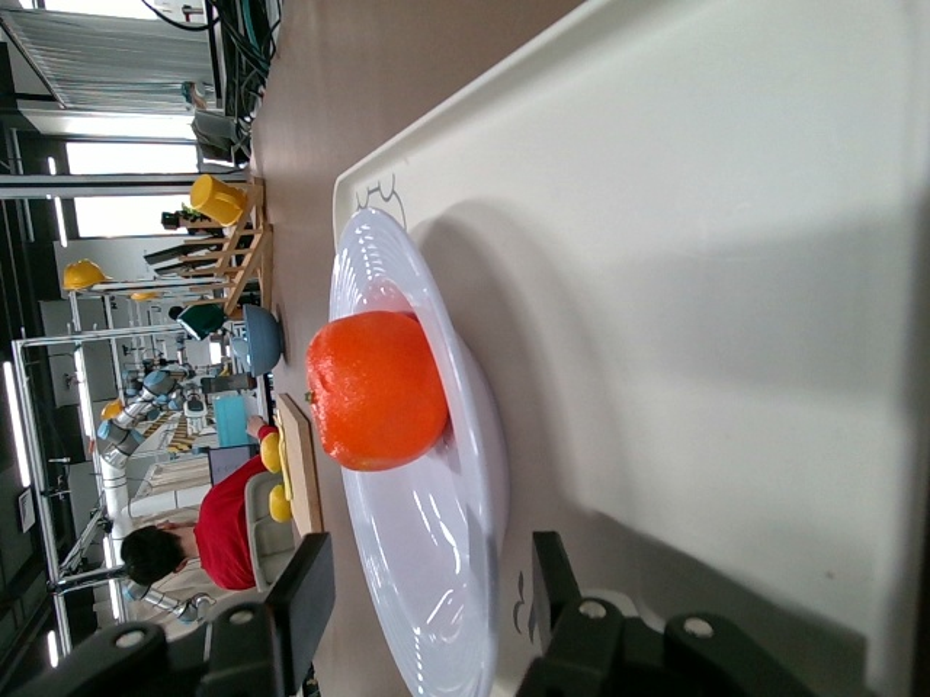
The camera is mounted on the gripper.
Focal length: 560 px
camera range to the orange: 237 mm.
camera range to the plate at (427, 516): 303 mm.
alignment offset from the gripper axis to the orange: 26 mm to the left, 26 mm up.
